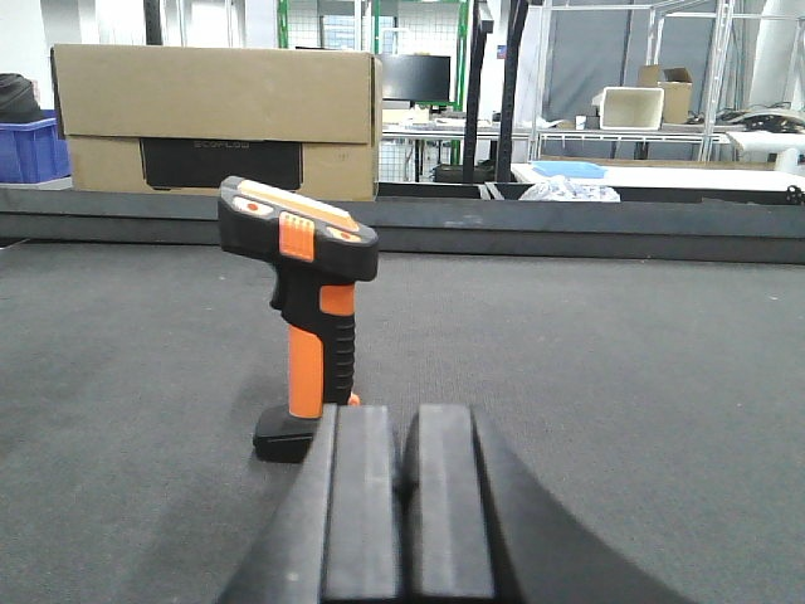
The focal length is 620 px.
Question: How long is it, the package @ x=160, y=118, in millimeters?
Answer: 502mm

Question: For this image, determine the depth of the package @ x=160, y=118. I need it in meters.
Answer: 0.988m

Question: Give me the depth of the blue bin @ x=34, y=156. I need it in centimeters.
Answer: 179.8cm

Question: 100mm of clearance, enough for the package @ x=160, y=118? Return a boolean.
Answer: false

